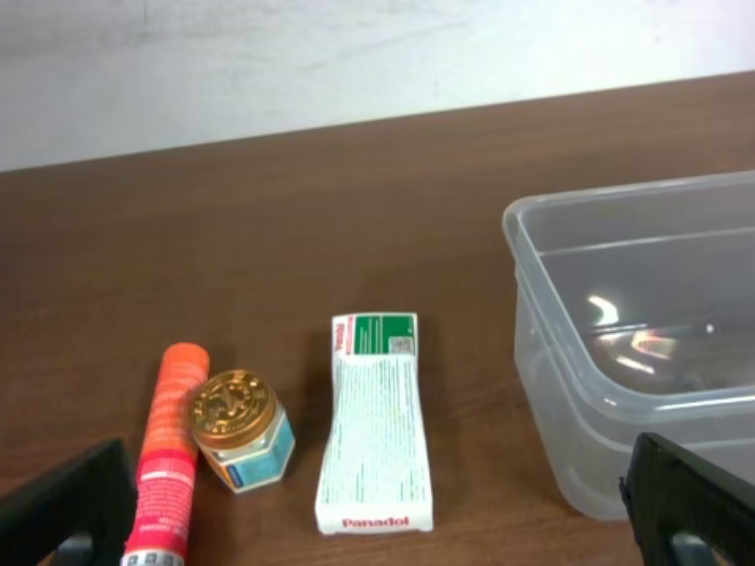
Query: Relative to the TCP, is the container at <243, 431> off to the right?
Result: No
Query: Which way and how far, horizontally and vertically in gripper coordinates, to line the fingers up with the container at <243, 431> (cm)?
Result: 6.4cm to the left, 8.9cm down
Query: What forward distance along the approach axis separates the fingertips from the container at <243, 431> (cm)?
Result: 10.7cm
